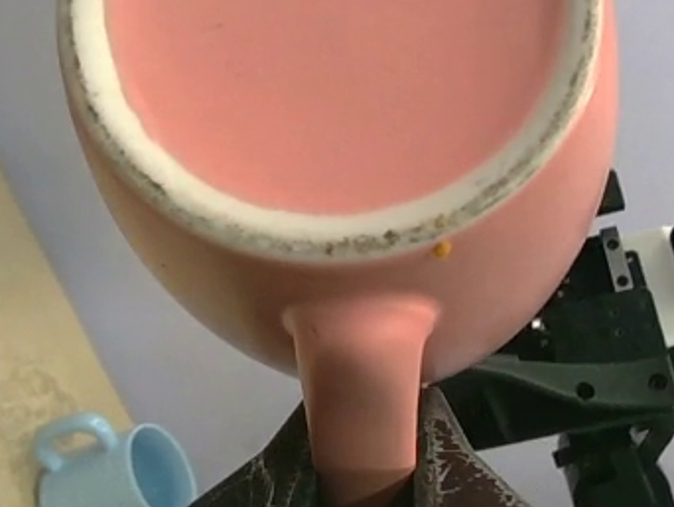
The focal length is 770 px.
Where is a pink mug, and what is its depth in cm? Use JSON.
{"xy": [339, 48], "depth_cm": 7.8}
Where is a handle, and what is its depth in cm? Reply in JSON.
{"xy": [361, 346], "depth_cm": 8.3}
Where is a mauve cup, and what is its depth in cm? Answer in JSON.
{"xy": [369, 304], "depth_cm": 8.2}
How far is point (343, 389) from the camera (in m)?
0.087
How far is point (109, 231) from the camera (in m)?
0.804
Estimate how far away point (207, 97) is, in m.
0.077
